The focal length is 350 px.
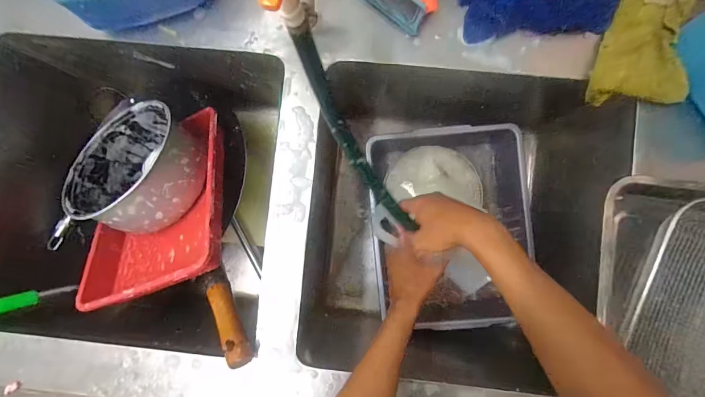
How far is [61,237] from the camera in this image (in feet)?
2.19

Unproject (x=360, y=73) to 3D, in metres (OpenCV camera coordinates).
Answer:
(0.013, -0.215, 0.599)

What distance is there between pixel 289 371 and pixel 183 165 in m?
0.60

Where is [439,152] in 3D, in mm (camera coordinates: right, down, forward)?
(176, -92, 703)

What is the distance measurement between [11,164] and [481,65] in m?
0.77

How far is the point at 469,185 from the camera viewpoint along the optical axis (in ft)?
2.27

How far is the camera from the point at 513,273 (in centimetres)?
34.1

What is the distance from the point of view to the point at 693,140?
1.633ft

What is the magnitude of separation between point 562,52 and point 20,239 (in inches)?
36.78

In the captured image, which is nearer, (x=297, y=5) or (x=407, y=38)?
(x=297, y=5)

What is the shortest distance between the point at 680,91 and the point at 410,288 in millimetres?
458

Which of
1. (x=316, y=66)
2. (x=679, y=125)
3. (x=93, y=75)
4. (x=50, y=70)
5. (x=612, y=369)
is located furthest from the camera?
(x=93, y=75)

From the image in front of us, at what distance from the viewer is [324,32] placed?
50.6 centimetres

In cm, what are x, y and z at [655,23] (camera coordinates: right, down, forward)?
(41.0, -23.7, 47.3)

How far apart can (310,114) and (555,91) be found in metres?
0.51

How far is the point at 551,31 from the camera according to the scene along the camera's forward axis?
1.663 feet

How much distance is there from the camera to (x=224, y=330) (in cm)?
50.9

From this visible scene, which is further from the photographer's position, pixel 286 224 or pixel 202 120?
pixel 202 120

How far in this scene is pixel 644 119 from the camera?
0.50 m

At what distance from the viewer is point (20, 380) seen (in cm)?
52.5

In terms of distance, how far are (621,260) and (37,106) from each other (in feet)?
3.19

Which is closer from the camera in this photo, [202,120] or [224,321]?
[224,321]

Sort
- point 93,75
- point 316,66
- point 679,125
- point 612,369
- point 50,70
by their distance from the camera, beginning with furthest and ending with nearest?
point 93,75 → point 50,70 → point 679,125 → point 316,66 → point 612,369
